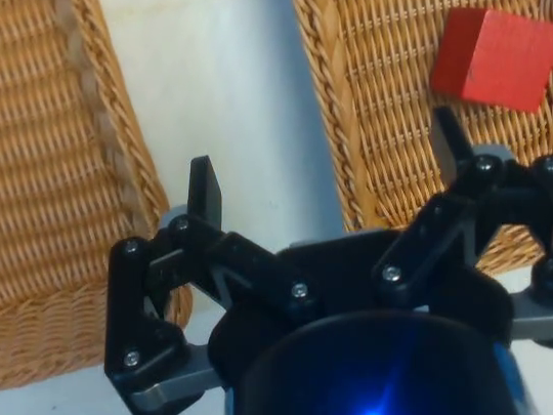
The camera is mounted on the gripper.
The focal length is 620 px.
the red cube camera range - 35.0 centimetres
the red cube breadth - 6.5 centimetres
